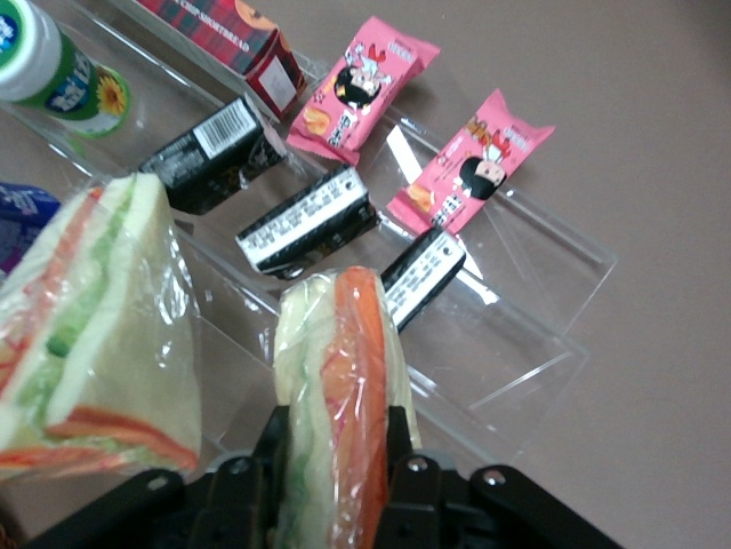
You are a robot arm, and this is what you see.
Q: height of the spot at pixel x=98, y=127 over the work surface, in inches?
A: It's 4.0in up.
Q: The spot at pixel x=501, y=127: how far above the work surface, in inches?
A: Its height is 2.7in.
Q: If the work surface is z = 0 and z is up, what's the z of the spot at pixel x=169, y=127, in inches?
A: It's 0.9in up.
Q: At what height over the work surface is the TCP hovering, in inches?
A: The drop is 8.5in.
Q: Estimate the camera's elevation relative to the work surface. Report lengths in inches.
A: The camera is at 14.7in.
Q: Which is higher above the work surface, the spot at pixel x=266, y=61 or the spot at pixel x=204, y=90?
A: The spot at pixel x=266, y=61 is higher.
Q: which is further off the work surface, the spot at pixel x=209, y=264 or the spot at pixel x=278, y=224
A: It's the spot at pixel x=278, y=224.
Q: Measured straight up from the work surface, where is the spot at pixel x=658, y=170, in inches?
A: Its height is 0.0in.
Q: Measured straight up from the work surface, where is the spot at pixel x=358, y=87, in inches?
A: It's 2.7in up.
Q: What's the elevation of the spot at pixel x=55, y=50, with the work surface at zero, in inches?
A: It's 6.3in up.
